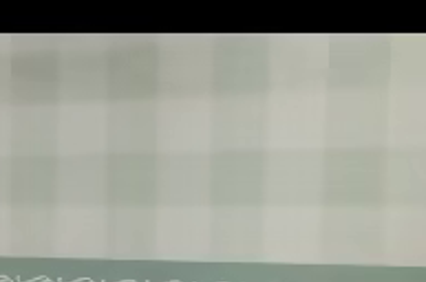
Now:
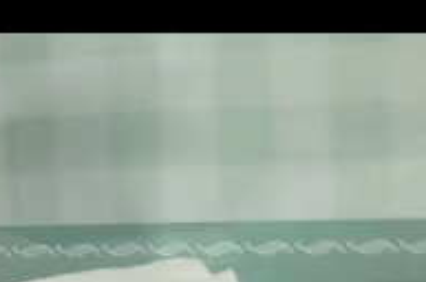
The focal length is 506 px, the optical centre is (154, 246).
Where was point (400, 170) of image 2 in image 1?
out of view
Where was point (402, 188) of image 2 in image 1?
out of view
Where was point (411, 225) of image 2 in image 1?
out of view
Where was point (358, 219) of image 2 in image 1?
out of view
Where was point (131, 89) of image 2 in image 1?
[233, 118]
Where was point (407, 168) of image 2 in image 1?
out of view
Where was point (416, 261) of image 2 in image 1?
out of view
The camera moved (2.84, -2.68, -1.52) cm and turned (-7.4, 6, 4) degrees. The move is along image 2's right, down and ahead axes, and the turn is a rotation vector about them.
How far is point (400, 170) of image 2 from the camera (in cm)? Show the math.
Match in image 1: out of view, so can't triangulate
Depth by eye ≈ 35.2 cm
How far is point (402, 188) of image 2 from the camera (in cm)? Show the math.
Match in image 1: out of view, so can't triangulate
Depth by eye ≈ 35.2 cm
